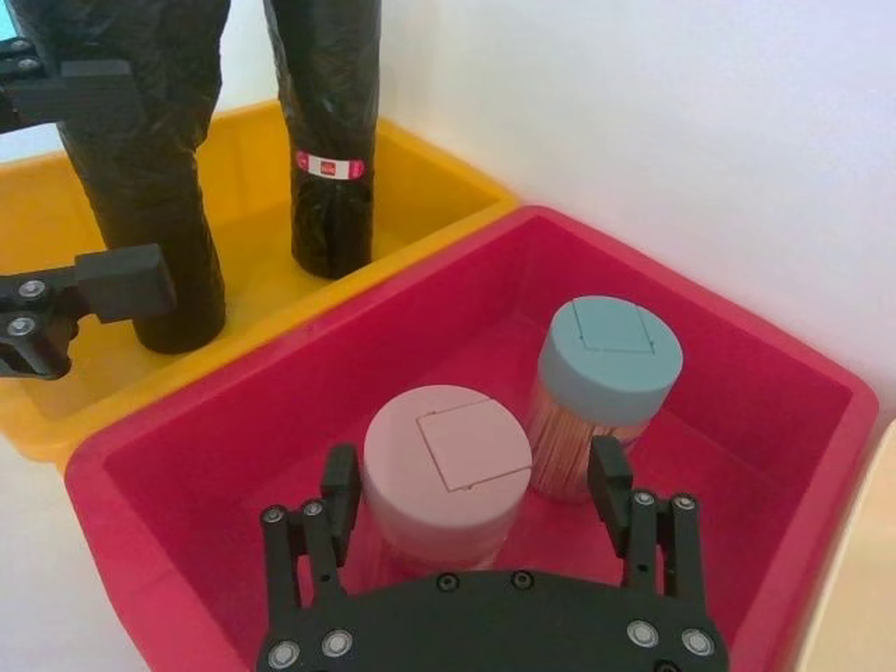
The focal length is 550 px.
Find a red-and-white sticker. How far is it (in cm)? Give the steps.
Position in the image: (331, 168)
Opposite edges: (297, 162), (365, 172)
Size in the image = √((365 − 297)² + (172 − 162)²) = 69 px
Actual size ≈ 3.4 cm
Depth = focal length × actual size ÷ size in the image = 550 × 3.4 ÷ 69 = 27.1 cm
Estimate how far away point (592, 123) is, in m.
0.265
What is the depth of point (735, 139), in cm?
22.9
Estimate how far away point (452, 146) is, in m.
0.323
